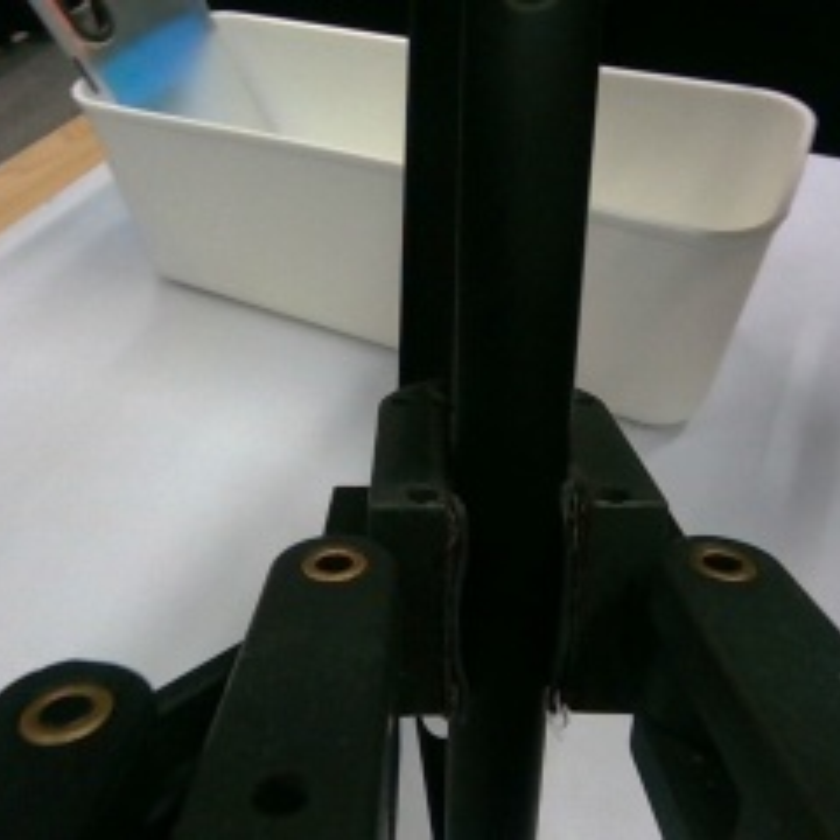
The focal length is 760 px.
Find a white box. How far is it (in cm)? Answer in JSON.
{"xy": [257, 166], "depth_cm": 28.4}
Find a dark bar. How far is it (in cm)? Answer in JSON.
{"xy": [530, 85], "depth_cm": 6.3}
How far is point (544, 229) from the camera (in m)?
0.068
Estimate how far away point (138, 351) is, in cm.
34.1
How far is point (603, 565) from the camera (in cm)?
7.6
